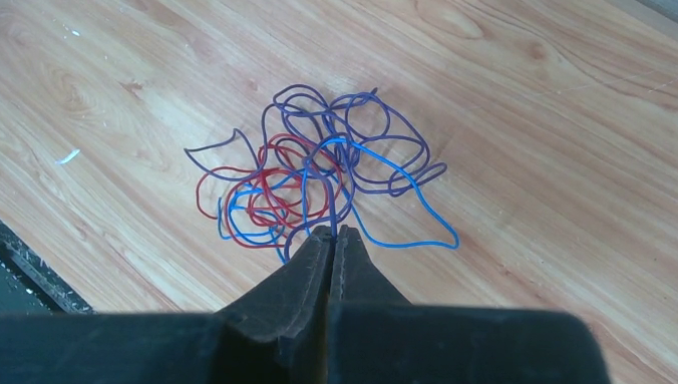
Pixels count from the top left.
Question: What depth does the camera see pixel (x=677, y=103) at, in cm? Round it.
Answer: roughly 21cm

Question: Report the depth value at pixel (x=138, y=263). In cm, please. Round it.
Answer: roughly 37cm

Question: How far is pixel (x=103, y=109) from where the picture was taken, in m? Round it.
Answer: roughly 0.36m

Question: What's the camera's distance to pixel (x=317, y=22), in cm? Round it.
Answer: roughly 28cm

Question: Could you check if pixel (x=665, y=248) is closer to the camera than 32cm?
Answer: yes

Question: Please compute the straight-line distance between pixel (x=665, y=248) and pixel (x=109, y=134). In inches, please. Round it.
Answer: roughly 16in

